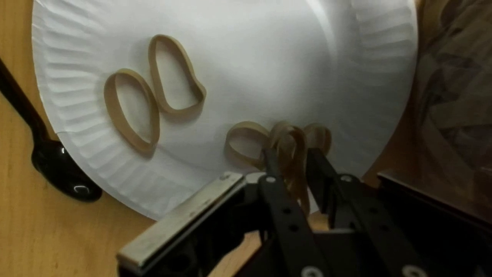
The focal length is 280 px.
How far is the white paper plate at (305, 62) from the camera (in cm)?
17.6
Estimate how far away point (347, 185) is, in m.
0.119
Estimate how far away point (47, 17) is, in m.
0.162
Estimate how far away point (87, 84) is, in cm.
18.0
